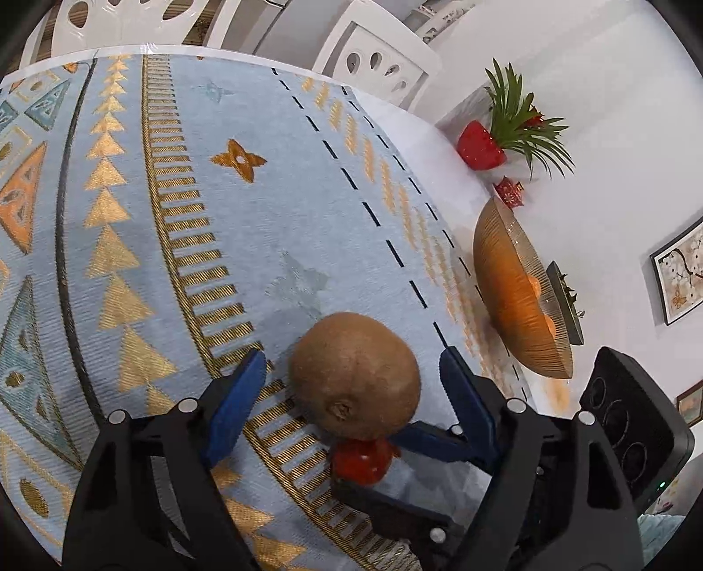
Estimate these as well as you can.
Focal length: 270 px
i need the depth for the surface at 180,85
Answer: Estimated at 0.155 m.
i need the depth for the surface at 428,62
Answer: Estimated at 0.508 m.
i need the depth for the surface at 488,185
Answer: Estimated at 0.762 m.
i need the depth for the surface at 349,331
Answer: Estimated at 0.105 m.
